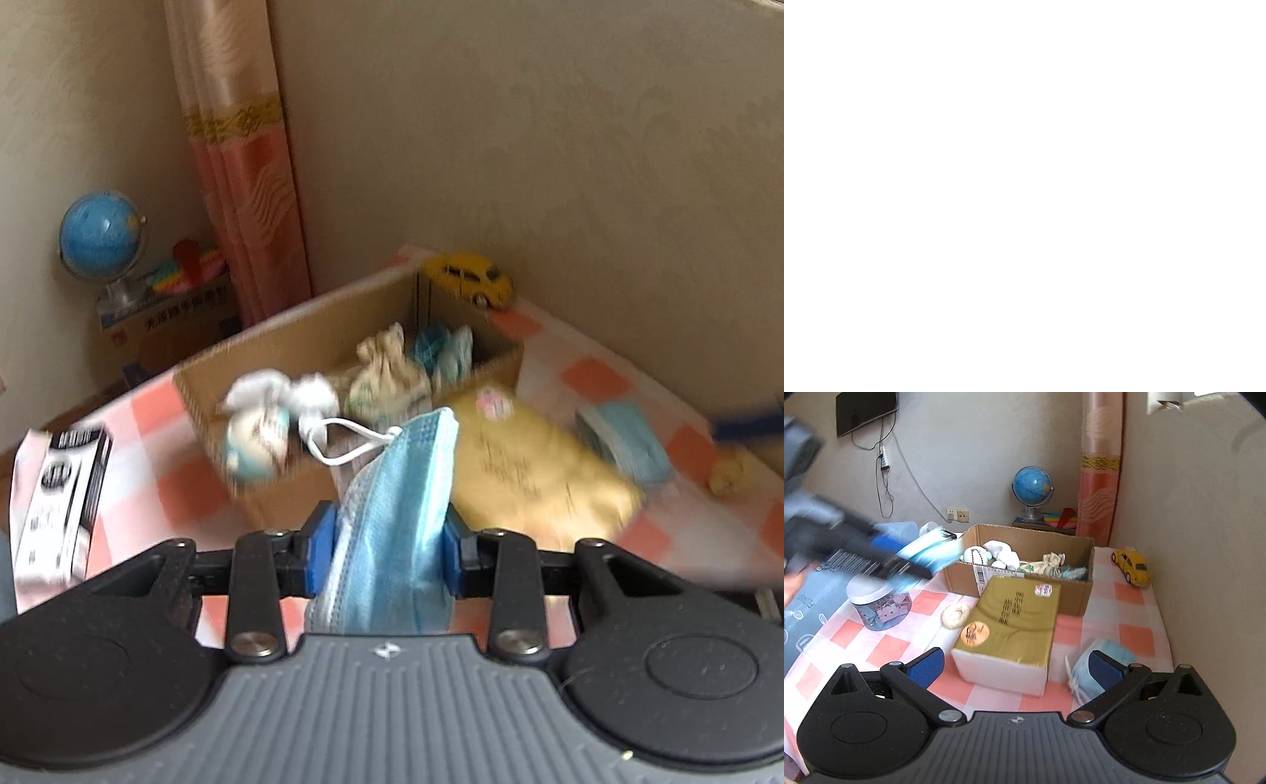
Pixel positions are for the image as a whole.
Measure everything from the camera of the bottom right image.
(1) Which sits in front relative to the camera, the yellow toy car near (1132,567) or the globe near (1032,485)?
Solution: yellow toy car
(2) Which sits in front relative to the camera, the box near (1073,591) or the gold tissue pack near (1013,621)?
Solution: gold tissue pack
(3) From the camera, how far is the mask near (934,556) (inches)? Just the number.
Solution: 7.9
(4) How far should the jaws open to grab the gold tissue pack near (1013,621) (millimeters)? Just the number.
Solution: 93
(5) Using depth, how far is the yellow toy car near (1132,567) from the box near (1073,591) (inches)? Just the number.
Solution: 6.8
